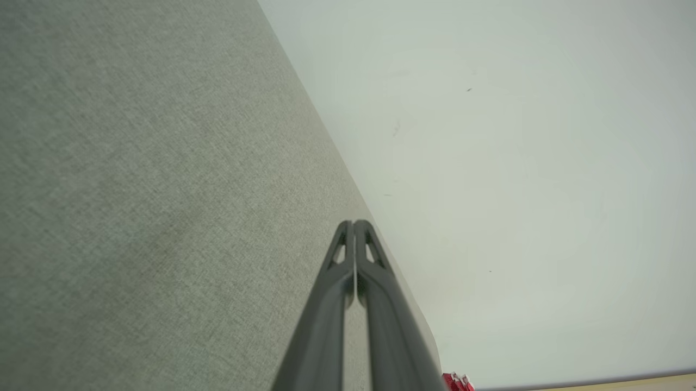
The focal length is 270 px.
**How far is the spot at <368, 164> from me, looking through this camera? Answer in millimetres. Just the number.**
642

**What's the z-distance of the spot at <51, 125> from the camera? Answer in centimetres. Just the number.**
9.4

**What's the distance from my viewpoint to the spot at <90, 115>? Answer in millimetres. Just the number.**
108

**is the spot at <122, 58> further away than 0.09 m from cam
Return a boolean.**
True

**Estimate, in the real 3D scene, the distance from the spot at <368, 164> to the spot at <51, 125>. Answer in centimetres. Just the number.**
57.3

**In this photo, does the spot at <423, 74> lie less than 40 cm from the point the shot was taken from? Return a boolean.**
False

